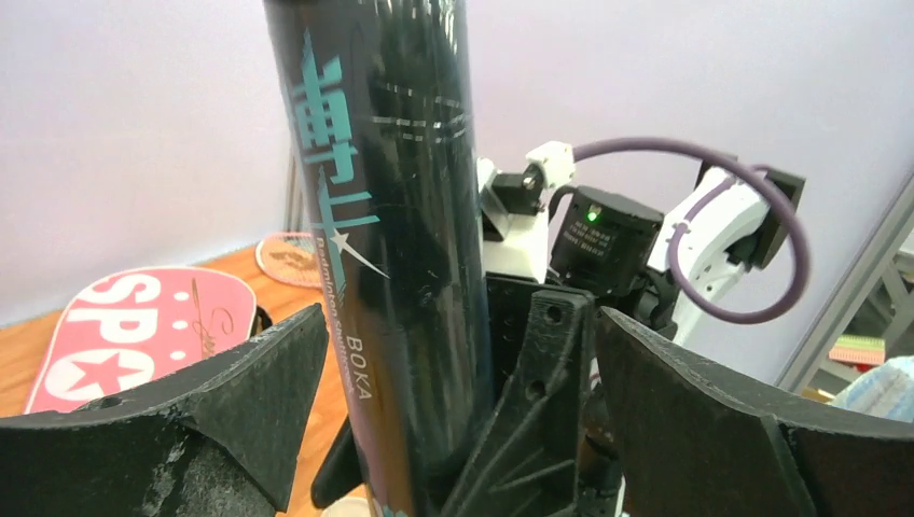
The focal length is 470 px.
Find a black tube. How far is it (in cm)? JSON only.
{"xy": [370, 54], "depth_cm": 13.0}
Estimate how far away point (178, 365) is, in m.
0.597
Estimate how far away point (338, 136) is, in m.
0.139
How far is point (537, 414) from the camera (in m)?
0.192
